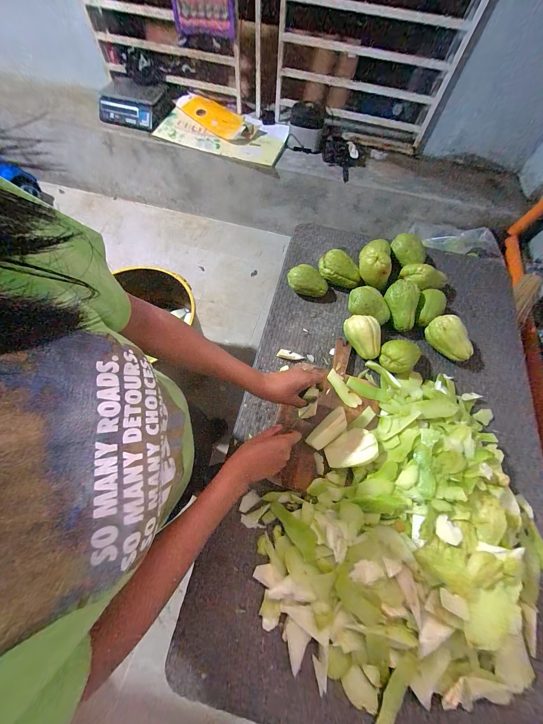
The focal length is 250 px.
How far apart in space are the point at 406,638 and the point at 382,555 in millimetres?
107

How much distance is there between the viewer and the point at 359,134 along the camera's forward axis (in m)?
1.50

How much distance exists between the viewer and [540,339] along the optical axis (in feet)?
3.65

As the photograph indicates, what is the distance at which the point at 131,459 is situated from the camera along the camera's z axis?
0.682ft

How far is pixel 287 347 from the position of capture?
692 mm

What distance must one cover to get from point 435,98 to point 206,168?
1284 mm

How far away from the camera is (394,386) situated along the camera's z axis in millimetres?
626

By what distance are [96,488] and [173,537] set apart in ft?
0.59

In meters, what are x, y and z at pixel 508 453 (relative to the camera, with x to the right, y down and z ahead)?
(0.570, 0.218, 0.598)

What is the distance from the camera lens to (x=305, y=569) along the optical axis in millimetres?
480

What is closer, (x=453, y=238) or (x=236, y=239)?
(x=453, y=238)

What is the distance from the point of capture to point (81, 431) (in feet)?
0.60

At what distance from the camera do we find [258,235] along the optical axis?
5.538ft

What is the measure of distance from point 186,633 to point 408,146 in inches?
90.26

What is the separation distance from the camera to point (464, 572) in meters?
0.41

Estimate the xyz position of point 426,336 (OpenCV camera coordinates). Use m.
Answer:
(0.427, -0.073, 0.681)

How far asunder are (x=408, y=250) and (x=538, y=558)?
2.575 feet

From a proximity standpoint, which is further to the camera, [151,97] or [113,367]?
[151,97]

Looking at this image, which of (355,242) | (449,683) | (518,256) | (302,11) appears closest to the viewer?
(449,683)

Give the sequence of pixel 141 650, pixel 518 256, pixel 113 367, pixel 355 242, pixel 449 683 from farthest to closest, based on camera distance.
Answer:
1. pixel 518 256
2. pixel 141 650
3. pixel 355 242
4. pixel 449 683
5. pixel 113 367

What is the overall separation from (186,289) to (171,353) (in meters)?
0.69

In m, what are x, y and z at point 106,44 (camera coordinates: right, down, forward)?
(-0.919, -1.782, 1.349)

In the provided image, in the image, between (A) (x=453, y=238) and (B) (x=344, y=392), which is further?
(A) (x=453, y=238)
